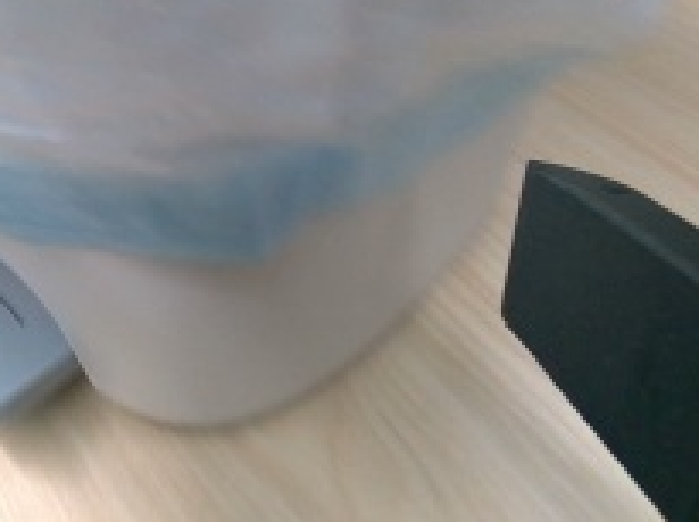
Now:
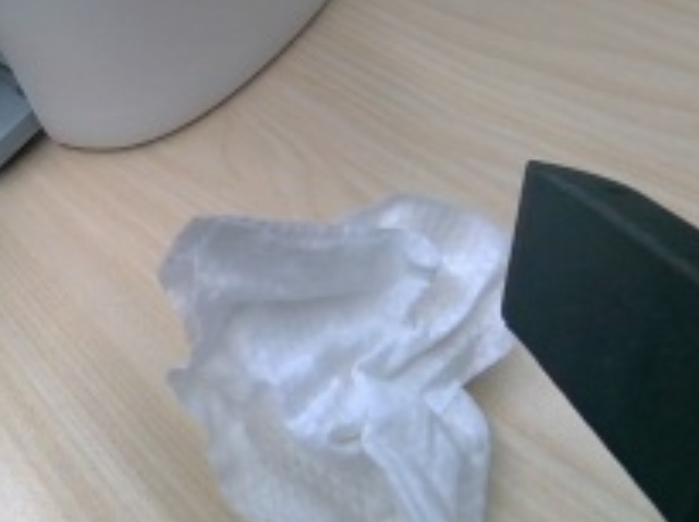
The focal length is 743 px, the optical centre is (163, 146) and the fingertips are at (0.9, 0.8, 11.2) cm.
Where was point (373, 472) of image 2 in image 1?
out of view
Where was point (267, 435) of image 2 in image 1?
out of view
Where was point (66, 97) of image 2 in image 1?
[137, 381]
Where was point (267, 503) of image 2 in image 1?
out of view
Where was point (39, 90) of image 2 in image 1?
[97, 363]
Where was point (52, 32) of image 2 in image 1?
[138, 335]
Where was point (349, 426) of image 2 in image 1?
out of view
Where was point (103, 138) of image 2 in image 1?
[175, 417]
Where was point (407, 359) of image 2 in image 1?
out of view
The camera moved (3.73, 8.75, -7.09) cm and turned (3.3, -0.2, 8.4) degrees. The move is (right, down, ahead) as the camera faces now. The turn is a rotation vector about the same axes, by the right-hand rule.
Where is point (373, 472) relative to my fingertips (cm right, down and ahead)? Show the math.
In image 1: out of view, so can't triangulate
Estimated depth ≈ 16.5 cm
Right of the camera = (x − centre x) × depth ÷ focal length = (373 − 163) × 16.5 ÷ 743 = 4.7 cm
Down from the camera = (y − centre y) × depth ÷ focal length = (472 − 146) × 16.5 ÷ 743 = 7.2 cm
Offset = (right, down, depth) − fingertips = (4.7, 7.2, 16.5) − (0.9, 0.8, 11.2) = (3.8, 6.4, 5.3) cm
Is that point where the fingertips would close? no
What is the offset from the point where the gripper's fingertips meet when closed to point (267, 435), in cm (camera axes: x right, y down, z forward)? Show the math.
In image 1: out of view, so can't triangulate
Estimated depth ≈ 17.2 cm
Right of the camera = (x − centre x) × depth ÷ focal length = (267 − 163) × 17.2 ÷ 743 = 2.4 cm
Down from the camera = (y − centre y) × depth ÷ focal length = (435 − 146) × 17.2 ÷ 743 = 6.7 cm
Offset = (right, down, depth) − fingertips = (2.4, 6.7, 17.2) − (0.9, 0.8, 11.2) = (1.5, 5.9, 6.0) cm
Is that point where the fingertips would close? no
